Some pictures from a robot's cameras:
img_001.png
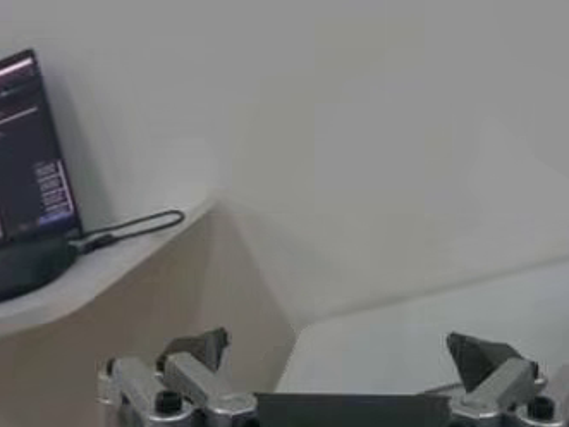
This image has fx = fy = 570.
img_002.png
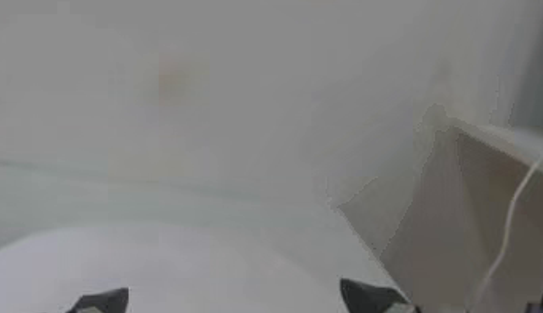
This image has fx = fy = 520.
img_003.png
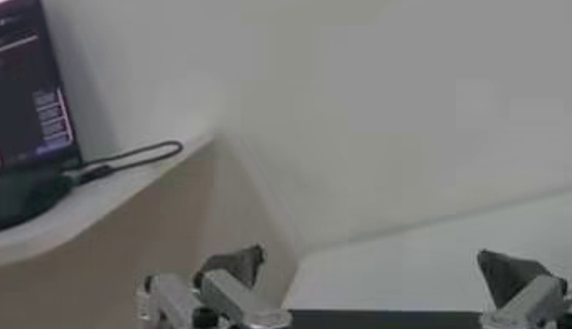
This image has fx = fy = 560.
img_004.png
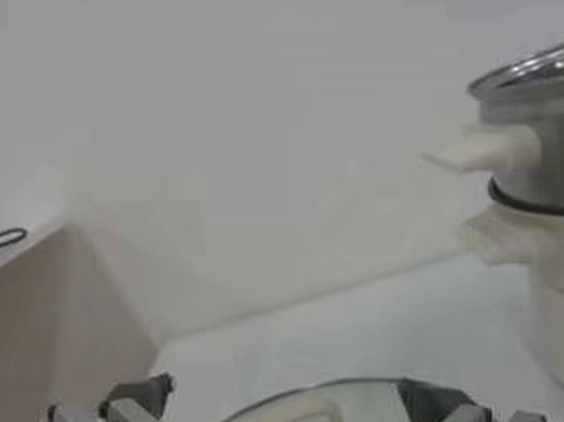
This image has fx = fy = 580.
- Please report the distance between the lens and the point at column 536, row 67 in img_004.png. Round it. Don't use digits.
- Forty-seven centimetres.
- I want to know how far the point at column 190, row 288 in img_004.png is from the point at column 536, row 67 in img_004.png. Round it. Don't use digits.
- Forty-nine centimetres.
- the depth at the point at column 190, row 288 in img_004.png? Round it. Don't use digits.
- Seventy-seven centimetres.
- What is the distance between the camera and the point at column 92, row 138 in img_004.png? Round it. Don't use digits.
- Seventy-five centimetres.
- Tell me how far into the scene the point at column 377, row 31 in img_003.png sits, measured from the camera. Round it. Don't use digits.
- Sixty-nine centimetres.
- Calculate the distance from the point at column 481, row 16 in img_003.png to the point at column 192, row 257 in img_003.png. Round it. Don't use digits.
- Fifty-three centimetres.
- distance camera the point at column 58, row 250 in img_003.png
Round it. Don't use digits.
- Ninety centimetres.
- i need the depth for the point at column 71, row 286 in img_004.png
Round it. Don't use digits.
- Seventy-nine centimetres.
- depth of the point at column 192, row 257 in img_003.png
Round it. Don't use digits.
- Eighty-four centimetres.
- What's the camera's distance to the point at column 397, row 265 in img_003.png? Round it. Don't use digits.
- Sixty-six centimetres.
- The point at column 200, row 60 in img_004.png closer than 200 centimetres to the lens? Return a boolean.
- True
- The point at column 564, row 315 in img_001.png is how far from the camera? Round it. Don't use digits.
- Fifty-seven centimetres.
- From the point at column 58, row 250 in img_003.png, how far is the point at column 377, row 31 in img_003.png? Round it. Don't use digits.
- Fifty-nine centimetres.
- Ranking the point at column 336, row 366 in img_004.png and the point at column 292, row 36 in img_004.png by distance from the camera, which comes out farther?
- The point at column 292, row 36 in img_004.png.
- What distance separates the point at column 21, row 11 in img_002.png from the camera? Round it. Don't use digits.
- Sixty-three centimetres.
